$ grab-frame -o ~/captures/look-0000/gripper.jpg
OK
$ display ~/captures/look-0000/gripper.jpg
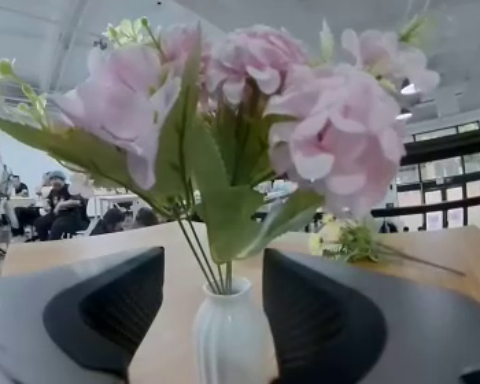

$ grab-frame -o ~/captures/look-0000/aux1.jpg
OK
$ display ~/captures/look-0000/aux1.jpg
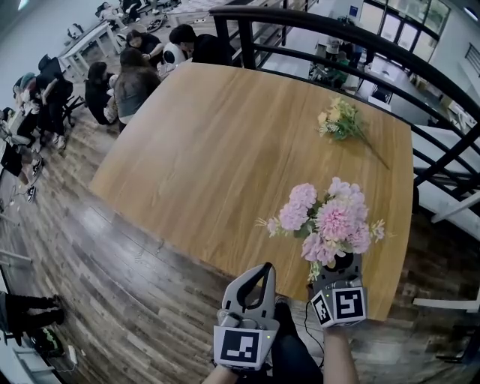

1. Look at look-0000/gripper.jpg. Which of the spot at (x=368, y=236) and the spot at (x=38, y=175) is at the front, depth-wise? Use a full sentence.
Of the spot at (x=368, y=236) and the spot at (x=38, y=175), the camera is closer to the spot at (x=368, y=236).
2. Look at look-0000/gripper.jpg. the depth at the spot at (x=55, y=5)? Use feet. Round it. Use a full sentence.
In camera coordinates, the spot at (x=55, y=5) has a depth of 4 ft.
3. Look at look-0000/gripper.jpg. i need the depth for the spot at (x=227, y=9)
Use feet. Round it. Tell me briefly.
The depth of the spot at (x=227, y=9) is 4 ft.
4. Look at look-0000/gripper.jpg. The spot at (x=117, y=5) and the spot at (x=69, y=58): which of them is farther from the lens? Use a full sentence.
From the camera's viewpoint, the farther of the spot at (x=117, y=5) and the spot at (x=69, y=58) is the spot at (x=69, y=58).
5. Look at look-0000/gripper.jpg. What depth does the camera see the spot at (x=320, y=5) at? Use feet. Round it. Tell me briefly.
The spot at (x=320, y=5) sits 8 ft from the camera.
